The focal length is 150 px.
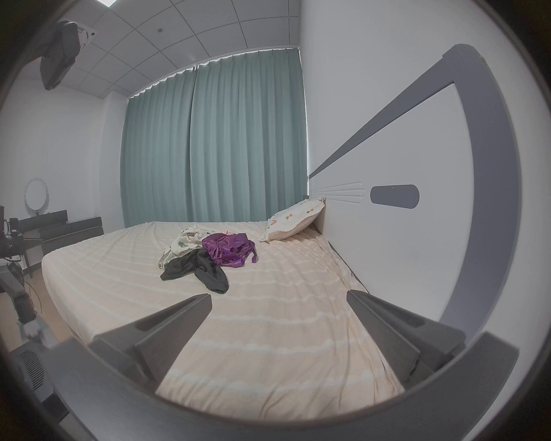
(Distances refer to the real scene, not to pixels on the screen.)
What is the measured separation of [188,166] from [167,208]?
74.0cm

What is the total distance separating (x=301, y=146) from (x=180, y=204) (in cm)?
184.5

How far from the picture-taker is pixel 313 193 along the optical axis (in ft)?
3.847

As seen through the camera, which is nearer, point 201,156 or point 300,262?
point 300,262

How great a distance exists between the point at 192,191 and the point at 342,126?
6.507ft

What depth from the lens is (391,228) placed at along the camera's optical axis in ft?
0.815

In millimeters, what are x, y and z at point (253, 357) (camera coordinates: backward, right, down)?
(-203, -38, 237)

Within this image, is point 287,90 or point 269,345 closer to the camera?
point 269,345

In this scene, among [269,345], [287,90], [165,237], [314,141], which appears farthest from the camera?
[287,90]

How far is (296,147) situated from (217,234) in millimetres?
1512

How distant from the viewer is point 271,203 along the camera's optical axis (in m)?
1.863

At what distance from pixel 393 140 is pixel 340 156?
0.334 metres

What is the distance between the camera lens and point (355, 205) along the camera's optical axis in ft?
1.376

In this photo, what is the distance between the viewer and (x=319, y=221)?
2.977ft

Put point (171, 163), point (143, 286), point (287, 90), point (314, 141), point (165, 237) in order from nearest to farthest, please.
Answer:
point (143, 286), point (165, 237), point (314, 141), point (287, 90), point (171, 163)

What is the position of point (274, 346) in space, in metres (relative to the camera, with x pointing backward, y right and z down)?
(-0.226, 0.000, 0.232)

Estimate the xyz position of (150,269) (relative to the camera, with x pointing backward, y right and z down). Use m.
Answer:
(-0.491, -0.518, 0.203)

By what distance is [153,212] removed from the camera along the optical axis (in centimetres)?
201.4

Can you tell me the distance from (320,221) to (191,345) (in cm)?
84.7

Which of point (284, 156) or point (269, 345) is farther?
point (284, 156)

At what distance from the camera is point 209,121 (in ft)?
5.581

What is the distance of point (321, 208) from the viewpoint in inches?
31.24

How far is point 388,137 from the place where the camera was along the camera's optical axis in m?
0.228
